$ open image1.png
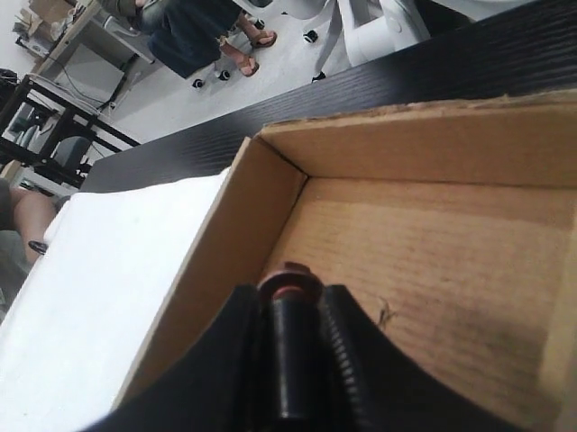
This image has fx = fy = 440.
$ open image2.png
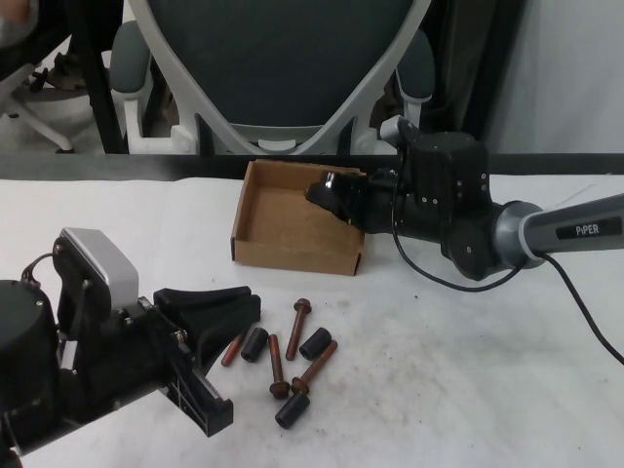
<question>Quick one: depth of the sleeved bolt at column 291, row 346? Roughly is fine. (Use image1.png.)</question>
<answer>94 mm</answer>
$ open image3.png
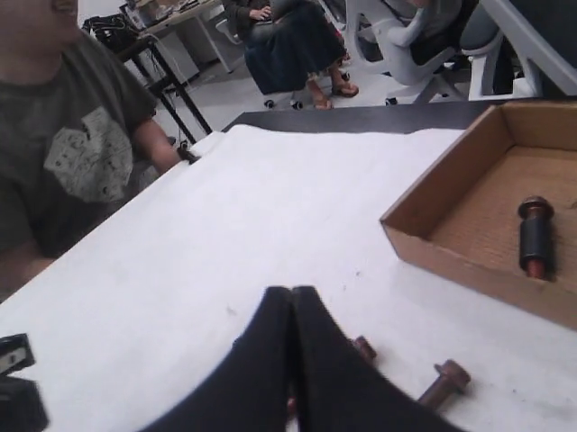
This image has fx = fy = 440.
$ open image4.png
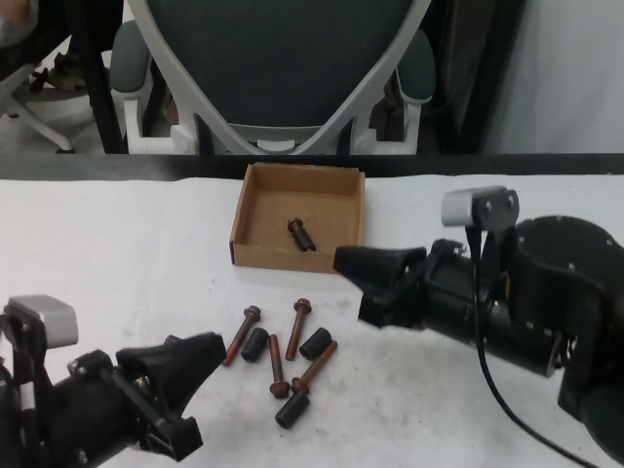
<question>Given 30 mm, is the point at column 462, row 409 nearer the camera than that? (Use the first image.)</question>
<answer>No</answer>
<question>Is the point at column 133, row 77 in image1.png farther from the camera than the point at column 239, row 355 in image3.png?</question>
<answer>Yes</answer>
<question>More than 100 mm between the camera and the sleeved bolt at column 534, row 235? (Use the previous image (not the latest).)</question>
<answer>Yes</answer>
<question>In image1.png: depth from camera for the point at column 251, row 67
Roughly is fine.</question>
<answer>2583 mm</answer>
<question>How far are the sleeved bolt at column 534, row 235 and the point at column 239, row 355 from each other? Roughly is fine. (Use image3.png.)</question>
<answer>252 mm</answer>
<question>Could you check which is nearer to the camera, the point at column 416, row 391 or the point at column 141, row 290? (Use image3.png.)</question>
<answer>The point at column 416, row 391</answer>
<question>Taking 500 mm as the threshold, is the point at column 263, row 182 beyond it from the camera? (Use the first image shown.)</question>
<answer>No</answer>
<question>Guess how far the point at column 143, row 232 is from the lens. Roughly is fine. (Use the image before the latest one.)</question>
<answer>594 mm</answer>
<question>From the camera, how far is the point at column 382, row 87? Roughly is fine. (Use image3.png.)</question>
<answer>2705 mm</answer>
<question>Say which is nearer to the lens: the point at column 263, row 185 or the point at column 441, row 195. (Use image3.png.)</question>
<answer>The point at column 441, row 195</answer>
